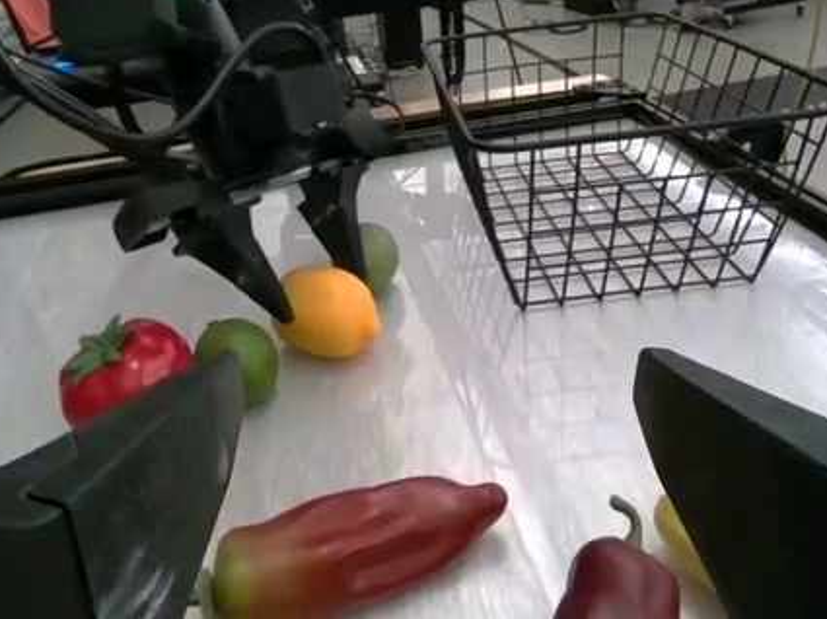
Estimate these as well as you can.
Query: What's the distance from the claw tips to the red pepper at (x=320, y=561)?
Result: Approx. 16.4 cm.
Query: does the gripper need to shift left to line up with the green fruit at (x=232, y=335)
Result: Yes.
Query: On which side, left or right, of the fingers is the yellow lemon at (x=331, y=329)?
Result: Left.
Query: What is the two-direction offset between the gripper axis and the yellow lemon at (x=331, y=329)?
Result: Left 3.9 cm, down 10.7 cm.
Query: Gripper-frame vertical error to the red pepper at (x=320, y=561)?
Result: Down 13.2 cm.
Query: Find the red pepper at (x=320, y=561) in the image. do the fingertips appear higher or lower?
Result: Higher.
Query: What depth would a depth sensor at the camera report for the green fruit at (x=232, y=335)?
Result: Approx. 35.6 cm.
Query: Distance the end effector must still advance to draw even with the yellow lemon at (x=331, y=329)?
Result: Approx. 24.4 cm.
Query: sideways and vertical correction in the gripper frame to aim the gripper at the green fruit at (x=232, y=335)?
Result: Left 9.4 cm, down 10.2 cm.
